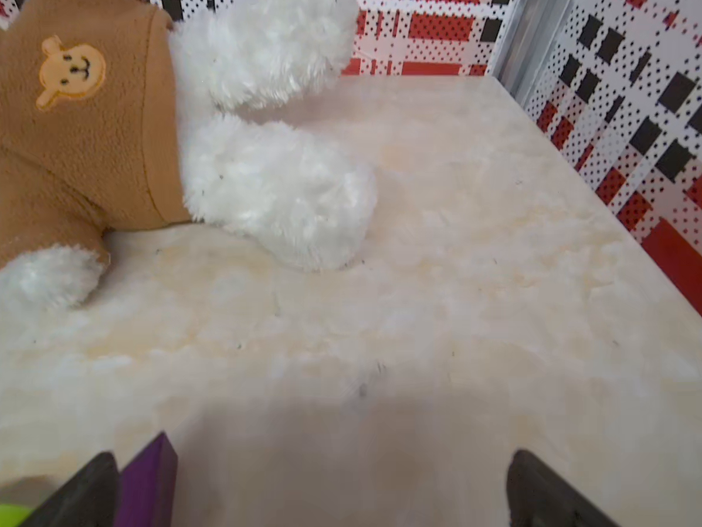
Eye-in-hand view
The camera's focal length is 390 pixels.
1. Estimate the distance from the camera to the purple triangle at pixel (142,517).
The purple triangle at pixel (142,517) sits about 12.0 centimeters away.
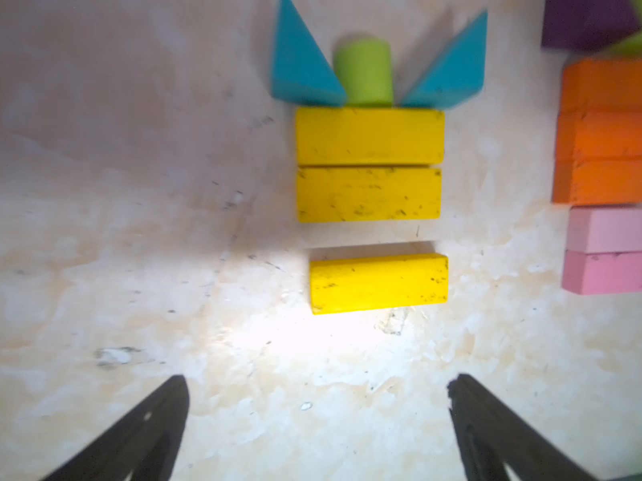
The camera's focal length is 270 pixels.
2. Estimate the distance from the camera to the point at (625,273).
The point at (625,273) sits about 20.0 centimeters away.
